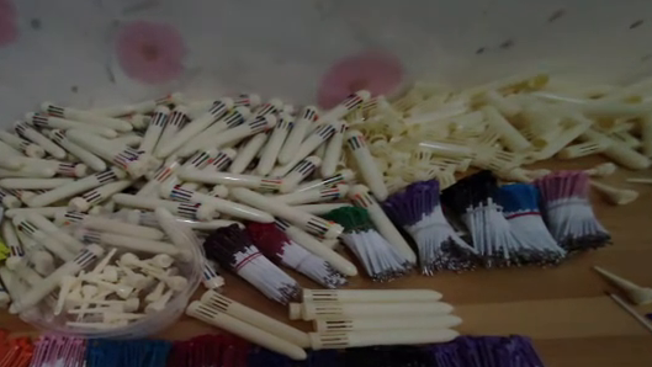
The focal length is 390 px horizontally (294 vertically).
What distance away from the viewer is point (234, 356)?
289 millimetres

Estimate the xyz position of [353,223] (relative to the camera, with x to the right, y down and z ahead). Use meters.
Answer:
(0.027, 0.051, 0.417)

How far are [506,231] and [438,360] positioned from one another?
0.550 feet

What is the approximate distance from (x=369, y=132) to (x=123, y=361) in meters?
0.450

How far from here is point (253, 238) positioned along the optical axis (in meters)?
0.389

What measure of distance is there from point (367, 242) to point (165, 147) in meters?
0.259

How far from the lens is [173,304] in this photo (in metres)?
0.318

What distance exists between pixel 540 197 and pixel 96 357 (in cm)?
46.9

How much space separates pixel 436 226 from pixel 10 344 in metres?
0.426

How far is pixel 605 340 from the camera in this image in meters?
0.362

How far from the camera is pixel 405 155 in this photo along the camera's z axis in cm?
52.5

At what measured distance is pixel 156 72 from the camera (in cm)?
48.9

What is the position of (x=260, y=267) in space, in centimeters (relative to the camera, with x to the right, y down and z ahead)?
(-5.3, 9.6, 35.2)

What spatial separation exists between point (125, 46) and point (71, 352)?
434 mm

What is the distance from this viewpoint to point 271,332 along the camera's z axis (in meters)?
0.307

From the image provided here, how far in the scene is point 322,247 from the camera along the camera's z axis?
403 millimetres

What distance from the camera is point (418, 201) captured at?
43.1 cm

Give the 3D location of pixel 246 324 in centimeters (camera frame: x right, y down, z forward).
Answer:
(-5.9, 15.4, 31.1)
